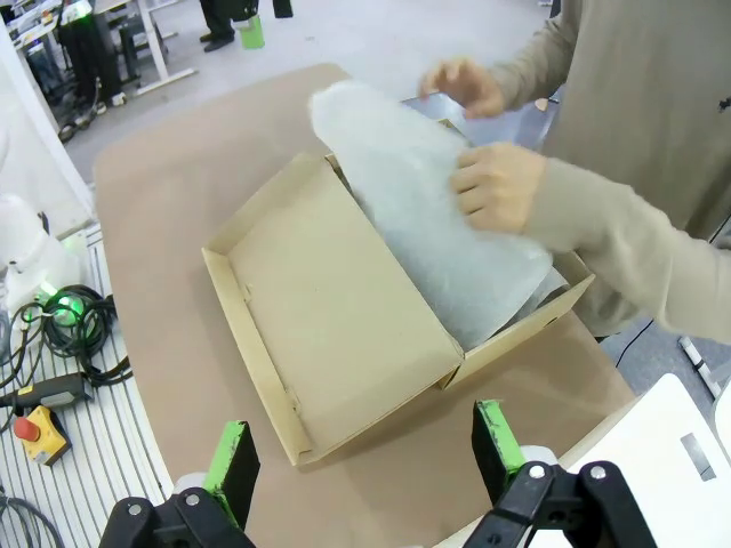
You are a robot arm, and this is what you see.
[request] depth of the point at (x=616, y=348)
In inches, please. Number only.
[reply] 56
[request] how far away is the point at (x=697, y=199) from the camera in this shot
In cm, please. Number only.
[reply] 37
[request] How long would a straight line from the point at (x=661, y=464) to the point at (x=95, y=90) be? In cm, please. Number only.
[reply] 309
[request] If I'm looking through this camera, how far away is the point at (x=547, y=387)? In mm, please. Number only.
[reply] 505
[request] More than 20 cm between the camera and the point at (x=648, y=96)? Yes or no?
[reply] yes
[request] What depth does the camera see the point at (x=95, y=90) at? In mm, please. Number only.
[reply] 2090
